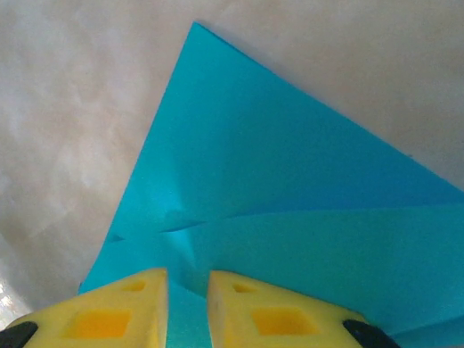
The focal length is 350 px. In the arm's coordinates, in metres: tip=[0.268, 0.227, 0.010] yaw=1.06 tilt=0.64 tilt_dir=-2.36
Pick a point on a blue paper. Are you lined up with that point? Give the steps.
Blue paper: at (256, 183)
Where the gripper would land if it went straight down: (196, 286)
Gap right in the image ≈ 0.015 m
Gap up in the image ≈ 0.032 m
Image right, in the arm's axes = (cos(yaw), sin(yaw)) = (cos(1.06), sin(1.06)) = (0.489, 0.872)
Image up, in the arm's axes = (-sin(yaw), cos(yaw)) = (-0.872, 0.489)
Move = gap right * image right + gap up * image up = 0.015 * (0.489, 0.872) + 0.032 * (-0.872, 0.489) = (-0.021, 0.029) m
New position = tip + move = (0.268, 0.227) + (-0.021, 0.029) = (0.247, 0.256) m
Length of the move = sqrt((-0.021)^2 + 0.029^2) = 0.036 m
Lined up (within 0.02 m)? 0.036 >= 0.02, so no
